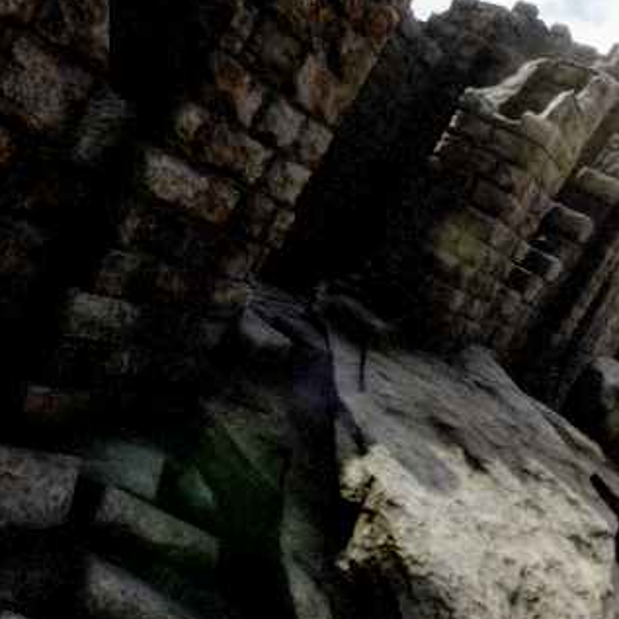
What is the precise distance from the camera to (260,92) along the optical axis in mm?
4084

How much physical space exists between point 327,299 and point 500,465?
353 cm

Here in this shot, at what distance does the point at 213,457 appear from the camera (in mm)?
4987

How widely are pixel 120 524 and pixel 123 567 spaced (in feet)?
0.84

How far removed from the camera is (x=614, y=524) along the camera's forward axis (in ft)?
18.7

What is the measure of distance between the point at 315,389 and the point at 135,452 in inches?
91.2

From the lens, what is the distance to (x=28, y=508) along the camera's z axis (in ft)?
12.4

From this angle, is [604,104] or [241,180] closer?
[241,180]

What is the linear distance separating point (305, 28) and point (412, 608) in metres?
3.55

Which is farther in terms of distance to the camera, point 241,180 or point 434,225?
point 434,225

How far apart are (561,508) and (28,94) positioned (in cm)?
522

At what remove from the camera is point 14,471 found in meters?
3.89

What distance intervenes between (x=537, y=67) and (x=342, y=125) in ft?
16.7

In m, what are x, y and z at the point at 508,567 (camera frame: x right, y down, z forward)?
(1.35, 1.73, 4.06)

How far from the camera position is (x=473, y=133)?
25.3ft

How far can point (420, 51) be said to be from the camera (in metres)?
13.1

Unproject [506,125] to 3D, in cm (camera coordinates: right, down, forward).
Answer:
(248, -229, 748)

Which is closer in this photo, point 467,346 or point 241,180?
point 241,180

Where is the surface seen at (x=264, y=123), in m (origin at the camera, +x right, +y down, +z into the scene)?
(-0.27, -1.24, 4.24)

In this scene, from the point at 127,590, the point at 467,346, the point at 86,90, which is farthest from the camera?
the point at 467,346

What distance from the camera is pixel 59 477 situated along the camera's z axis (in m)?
3.97

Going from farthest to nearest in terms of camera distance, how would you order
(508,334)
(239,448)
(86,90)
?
(508,334) → (239,448) → (86,90)

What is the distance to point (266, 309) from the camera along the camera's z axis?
10670 millimetres
